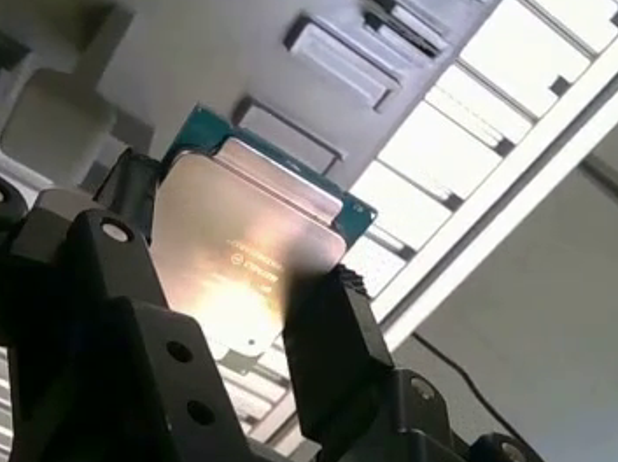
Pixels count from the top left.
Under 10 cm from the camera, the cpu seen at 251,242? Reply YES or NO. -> NO
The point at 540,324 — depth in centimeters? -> 153.4
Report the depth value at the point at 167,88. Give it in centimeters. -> 34.6
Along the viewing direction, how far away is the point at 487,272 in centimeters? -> 145.3
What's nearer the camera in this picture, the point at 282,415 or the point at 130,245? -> point at 130,245
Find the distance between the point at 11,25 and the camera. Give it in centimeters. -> 32.1
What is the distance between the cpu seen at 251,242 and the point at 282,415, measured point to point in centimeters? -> 35.2
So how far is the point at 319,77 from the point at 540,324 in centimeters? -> 130.5
